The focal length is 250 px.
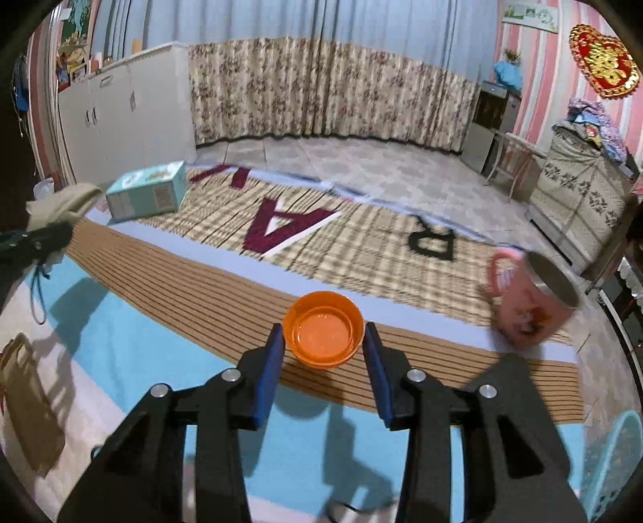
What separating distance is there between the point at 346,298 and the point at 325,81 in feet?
7.336

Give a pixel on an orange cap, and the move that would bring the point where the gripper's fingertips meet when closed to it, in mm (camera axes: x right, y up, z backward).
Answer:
(323, 334), offset (-1, 0, 5)

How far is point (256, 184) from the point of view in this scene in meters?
0.333

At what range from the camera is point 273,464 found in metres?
0.107

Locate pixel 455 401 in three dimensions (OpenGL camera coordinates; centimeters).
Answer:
(4.3, -4.4, -6.2)

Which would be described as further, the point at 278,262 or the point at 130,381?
the point at 278,262

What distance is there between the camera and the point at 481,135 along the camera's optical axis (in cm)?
193.6

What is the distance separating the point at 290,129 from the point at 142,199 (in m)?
2.060

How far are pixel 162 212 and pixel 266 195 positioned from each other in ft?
0.465

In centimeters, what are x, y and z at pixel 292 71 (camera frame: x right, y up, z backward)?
(-25.0, 158.2, -158.1)

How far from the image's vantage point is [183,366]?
143 millimetres

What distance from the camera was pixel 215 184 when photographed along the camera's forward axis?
0.324m

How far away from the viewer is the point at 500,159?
1.859 m

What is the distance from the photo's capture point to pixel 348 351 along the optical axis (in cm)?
11.7

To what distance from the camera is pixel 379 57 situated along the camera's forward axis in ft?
5.264

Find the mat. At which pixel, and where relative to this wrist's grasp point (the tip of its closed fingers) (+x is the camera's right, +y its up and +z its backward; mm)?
(194,365), offset (-90, -34, -16)

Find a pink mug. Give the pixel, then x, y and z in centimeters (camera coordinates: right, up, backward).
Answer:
(530, 305), at (17.2, -3.4, -14.9)

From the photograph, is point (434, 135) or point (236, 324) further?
point (434, 135)

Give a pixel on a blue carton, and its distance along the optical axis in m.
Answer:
(147, 193), 0.244 m

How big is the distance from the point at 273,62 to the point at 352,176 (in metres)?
1.228

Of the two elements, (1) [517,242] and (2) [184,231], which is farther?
(1) [517,242]
